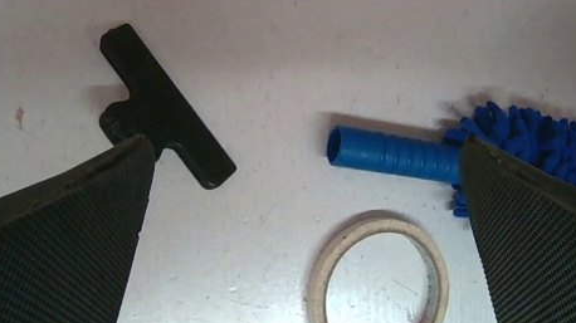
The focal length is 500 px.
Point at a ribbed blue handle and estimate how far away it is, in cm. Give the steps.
Location: (354, 148)
Opposite edges: (391, 174), (397, 135)
Span in the image = sqrt((397 - 391)^2 + (174 - 135)^2) = 39 px
Physical span: about 2.3 cm
Depth = focal length * physical span / span in the image = 500 * 2.3 / 39 = 29.5 cm
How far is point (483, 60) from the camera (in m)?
0.351
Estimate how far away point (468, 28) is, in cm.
34.9
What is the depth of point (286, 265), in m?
0.286
